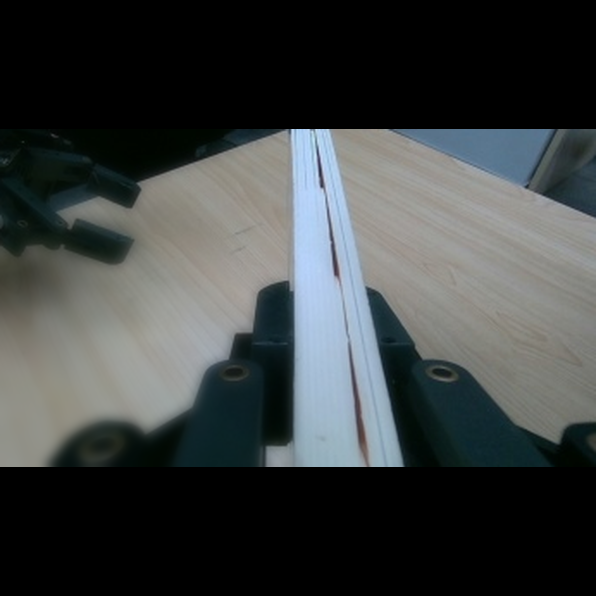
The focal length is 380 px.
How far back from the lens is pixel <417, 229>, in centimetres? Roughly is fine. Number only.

36

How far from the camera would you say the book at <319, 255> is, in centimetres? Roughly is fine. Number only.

10

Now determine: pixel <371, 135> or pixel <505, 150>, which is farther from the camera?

pixel <505, 150>

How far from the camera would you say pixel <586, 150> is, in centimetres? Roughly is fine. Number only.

152

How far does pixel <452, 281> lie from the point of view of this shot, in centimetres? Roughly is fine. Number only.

31

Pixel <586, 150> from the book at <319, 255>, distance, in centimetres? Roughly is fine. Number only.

192

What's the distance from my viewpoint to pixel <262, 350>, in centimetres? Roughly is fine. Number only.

8

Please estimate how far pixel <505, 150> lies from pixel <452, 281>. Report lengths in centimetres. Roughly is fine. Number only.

135

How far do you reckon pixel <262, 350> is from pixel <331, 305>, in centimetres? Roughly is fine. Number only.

2

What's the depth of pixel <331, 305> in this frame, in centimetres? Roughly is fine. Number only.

8

